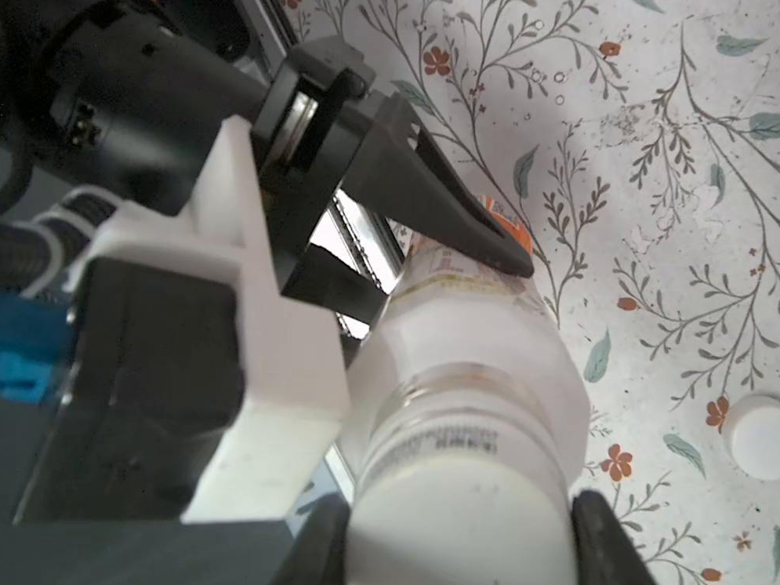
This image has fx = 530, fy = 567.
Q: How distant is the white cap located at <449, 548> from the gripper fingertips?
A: The gap is 9 millimeters.
